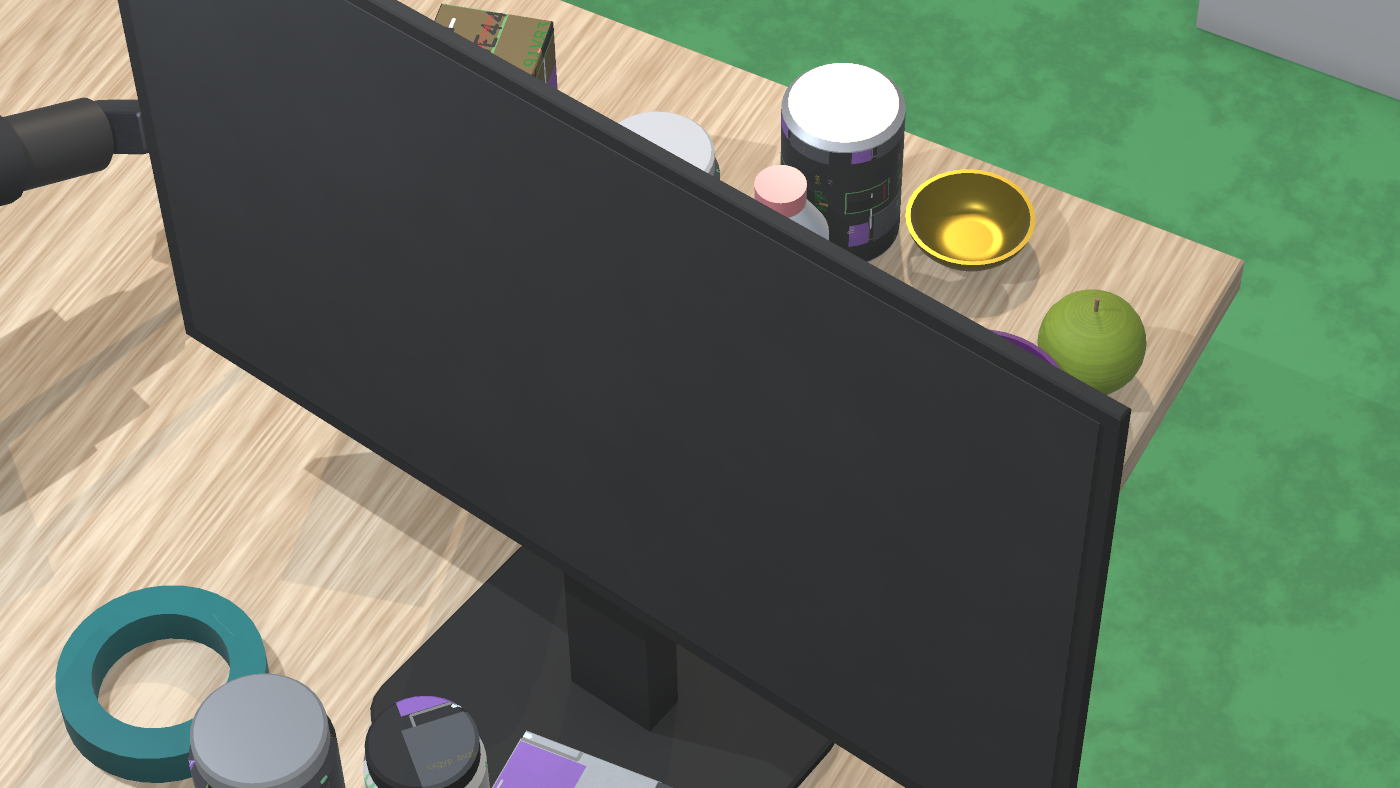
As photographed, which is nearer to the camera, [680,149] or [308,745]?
[308,745]

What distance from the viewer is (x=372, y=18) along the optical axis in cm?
146.6

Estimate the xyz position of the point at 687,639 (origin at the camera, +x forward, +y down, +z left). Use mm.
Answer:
(1658, 125, 6)

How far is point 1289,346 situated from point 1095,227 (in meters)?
1.150

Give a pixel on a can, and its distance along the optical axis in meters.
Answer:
(848, 151), 1.919 meters

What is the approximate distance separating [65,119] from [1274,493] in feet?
4.932

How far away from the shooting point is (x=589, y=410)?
5.151 ft

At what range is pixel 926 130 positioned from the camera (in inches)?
130.38

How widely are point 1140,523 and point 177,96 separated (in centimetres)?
153.8

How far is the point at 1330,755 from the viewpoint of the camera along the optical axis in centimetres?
283.1

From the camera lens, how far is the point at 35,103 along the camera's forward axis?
210.0 centimetres

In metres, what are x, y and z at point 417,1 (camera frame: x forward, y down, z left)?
(2.156, -0.259, 0.187)

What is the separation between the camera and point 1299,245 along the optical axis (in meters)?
3.207

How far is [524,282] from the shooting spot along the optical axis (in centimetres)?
153.1

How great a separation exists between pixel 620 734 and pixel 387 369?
251 millimetres

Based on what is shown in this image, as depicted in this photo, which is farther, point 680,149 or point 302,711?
point 680,149

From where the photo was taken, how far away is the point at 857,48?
3.387 metres

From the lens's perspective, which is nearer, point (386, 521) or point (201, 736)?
point (201, 736)
